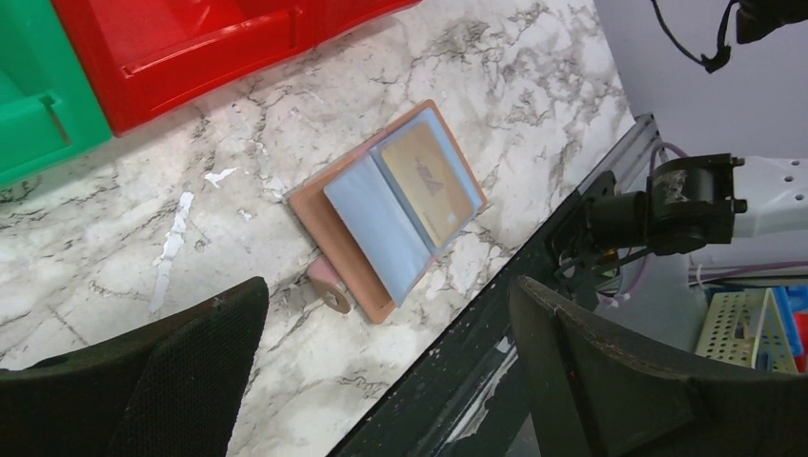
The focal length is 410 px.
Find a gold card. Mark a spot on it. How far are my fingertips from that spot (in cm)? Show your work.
Where the fingertips would meet: at (387, 285), depth ~ 14.9 cm
Gold card: at (414, 157), depth ~ 31.3 cm
Ahead = object depth - fingertip depth = 31.3 - 14.9 = 16.4 cm
Right of the fingertips ~ 1.2 cm
Down from the fingertips ~ -7.6 cm
Straight-line distance = sqrt(ahead**2 + right**2 + down**2) = sqrt(16.4**2 + 1.2**2 + (-7.6)**2) = 18.1 cm
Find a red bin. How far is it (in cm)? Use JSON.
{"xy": [161, 61], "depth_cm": 17.4}
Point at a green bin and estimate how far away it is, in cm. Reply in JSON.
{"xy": [54, 128], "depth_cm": 15.4}
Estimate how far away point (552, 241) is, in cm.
43.6
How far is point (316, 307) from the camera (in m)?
0.259
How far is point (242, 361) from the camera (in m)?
0.124
